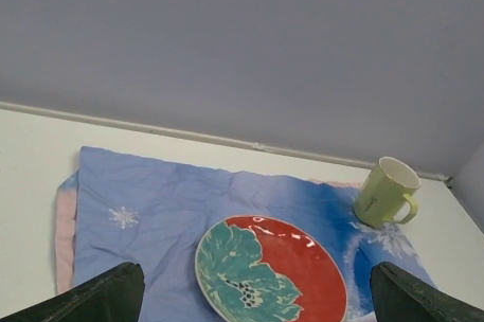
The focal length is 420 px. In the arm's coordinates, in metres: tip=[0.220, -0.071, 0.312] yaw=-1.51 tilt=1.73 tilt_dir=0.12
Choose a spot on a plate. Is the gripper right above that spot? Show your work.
Plate: pixel (271, 281)
Going straight down, the gripper lands: below the image
Error right in the image ≈ 0.119 m
Error up in the image ≈ 0.266 m
Image right, in the arm's axes = (cos(yaw), sin(yaw)) = (cos(-1.51), sin(-1.51)) = (0.061, -0.998)
Image up, in the arm's axes = (-sin(yaw), cos(yaw)) = (0.998, 0.061)
Move = error right × image right + error up × image up = 0.119 × (0.061, -0.998) + 0.266 × (0.998, 0.061) = (0.273, -0.103) m
Target = tip + move = (0.220, -0.071) + (0.273, -0.103) = (0.493, -0.174) m
Length of the move = √(0.273² + (-0.103)²) = 0.292 m
Lined up (within 0.02 m)? 0.292 ≥ 0.02, so no
